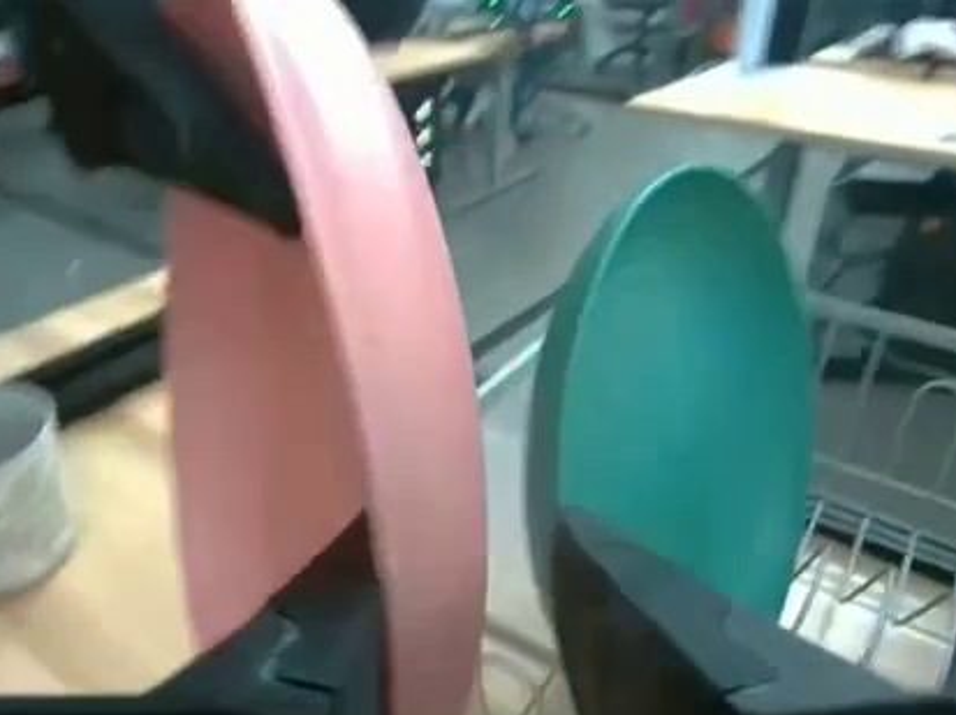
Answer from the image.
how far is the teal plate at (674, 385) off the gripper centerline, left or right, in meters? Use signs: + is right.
0.103

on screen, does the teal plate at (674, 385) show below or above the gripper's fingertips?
above

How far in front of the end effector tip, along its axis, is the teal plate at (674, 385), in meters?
0.241

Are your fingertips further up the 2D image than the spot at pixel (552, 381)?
no

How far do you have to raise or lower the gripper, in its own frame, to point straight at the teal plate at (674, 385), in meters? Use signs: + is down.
0.057

